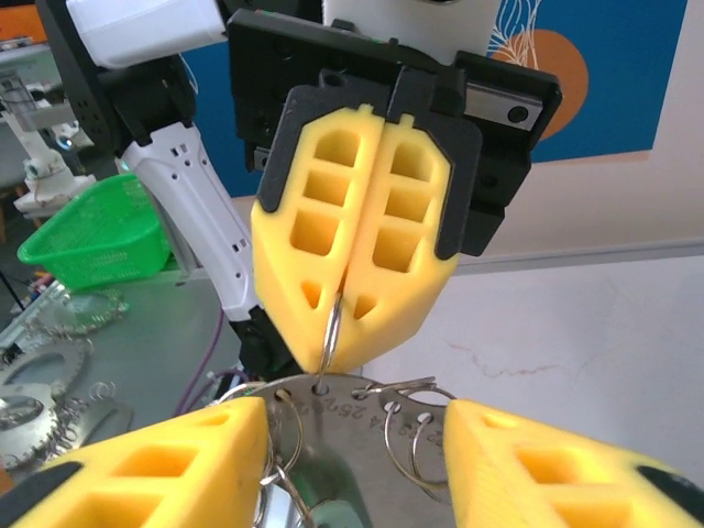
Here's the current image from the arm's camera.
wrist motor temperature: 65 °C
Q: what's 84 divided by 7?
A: 12
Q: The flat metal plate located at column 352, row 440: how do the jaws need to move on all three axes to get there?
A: left 0.1cm / down 0.9cm / forward 0.2cm
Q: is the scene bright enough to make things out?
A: Yes, it's well lit
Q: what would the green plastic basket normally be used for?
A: It's normally used for holding or carrying loose items.
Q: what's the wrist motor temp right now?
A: 65 °C
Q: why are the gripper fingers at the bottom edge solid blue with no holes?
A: They're actually yellow and have rectangular openings in them.
